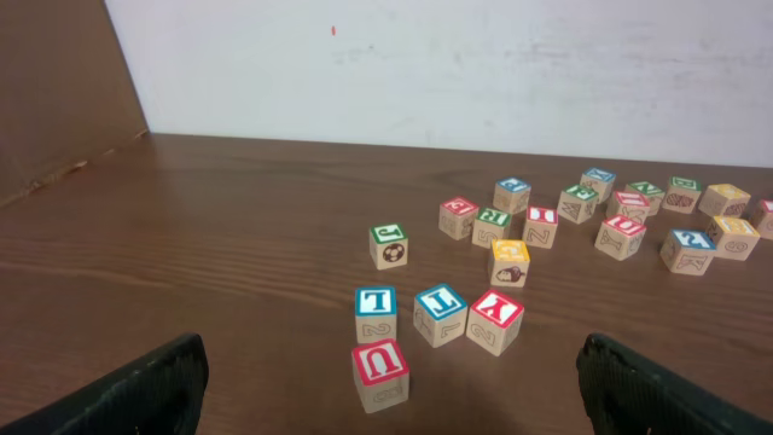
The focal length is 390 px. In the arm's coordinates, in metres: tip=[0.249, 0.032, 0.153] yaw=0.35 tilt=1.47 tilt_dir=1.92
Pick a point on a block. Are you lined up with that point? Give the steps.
Block: at (495, 319)
Where the gripper would land if lowered straight down: below the picture
Gap right in the picture: about 0.078 m
Gap up in the picture: about 0.137 m
Picture right, in the arm's axes = (cos(yaw), sin(yaw)) = (cos(0.35), sin(0.35)) = (0.939, 0.343)
Picture up, in the arm's axes = (-sin(yaw), cos(yaw)) = (-0.343, 0.939)
Move = gap right * picture right + gap up * picture up = 0.078 * (0.939, 0.343) + 0.137 * (-0.343, 0.939) = (0.026, 0.155) m
Target = tip + move = (0.249, 0.032) + (0.026, 0.155) = (0.275, 0.187) m
Length of the move = sqrt(0.026^2 + 0.155^2) = 0.157 m
Lined up (within 0.02 m)? 0.157 >= 0.02, so no
